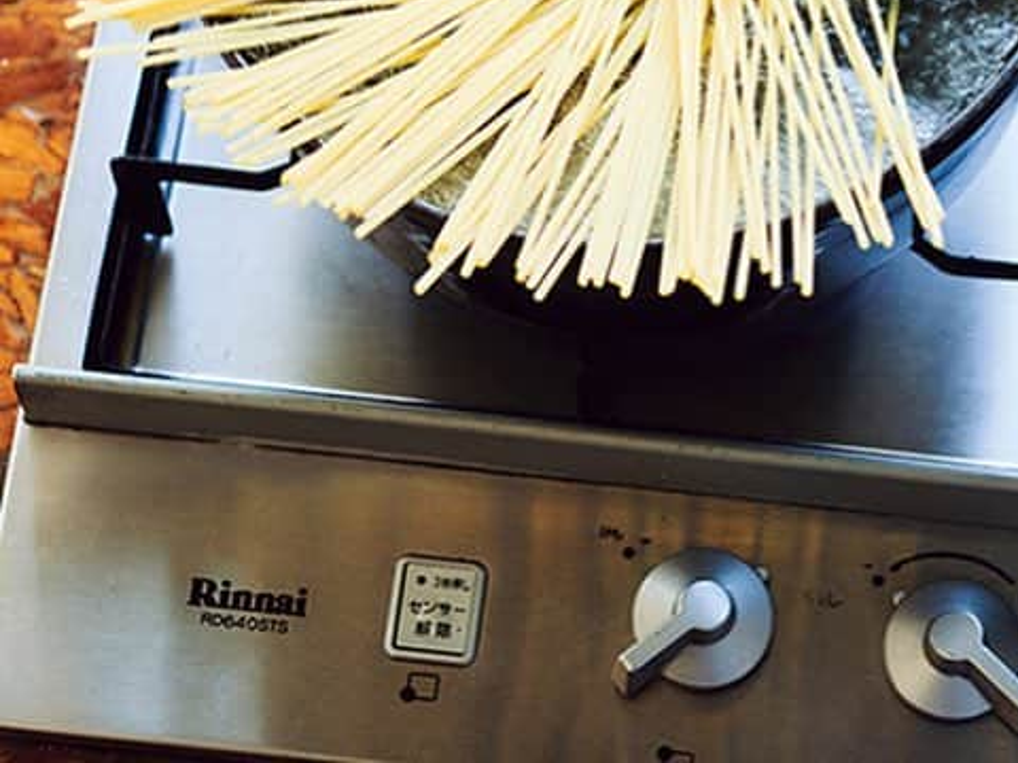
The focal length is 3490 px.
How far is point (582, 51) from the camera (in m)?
0.91
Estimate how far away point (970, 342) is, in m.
1.06
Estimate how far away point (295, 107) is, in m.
0.89
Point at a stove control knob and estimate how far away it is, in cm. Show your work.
Pixel: (696, 624)
Edges: (613, 683), (760, 577)
Size in the image = √((760 − 613)² + (683 − 577)²) = 181 px
True size ≈ 5.3 cm
Depth = focal length × true size ÷ size in the image = 3490 × 5.3 ÷ 181 = 102.2 cm
